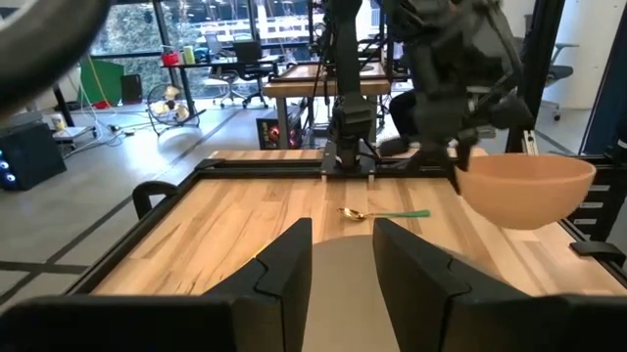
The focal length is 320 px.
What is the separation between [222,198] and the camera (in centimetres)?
68.7

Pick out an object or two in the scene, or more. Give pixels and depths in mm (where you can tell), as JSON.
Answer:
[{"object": "green-handled spoon", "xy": [382, 212]}, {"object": "bowl", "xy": [523, 188], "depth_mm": 360}]

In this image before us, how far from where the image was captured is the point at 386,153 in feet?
1.541

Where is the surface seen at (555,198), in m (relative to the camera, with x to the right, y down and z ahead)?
(0.274, 0.021, 0.358)

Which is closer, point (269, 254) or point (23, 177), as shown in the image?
point (269, 254)

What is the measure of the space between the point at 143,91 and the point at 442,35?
5.134m

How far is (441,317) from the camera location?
6.1cm

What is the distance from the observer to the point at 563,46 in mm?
3399

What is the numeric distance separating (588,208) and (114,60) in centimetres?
540.1

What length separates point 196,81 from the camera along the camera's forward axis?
4.599m

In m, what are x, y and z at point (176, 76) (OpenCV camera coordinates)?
(-1.963, -1.452, 4.462)

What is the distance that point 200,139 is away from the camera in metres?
3.794

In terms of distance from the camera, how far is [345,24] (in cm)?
60.2

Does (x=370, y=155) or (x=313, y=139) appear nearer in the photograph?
(x=370, y=155)

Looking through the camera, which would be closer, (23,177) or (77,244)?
(77,244)

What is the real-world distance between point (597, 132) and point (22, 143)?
500.1 cm

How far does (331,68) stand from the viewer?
2.157 ft

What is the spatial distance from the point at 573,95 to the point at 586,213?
3.664 m
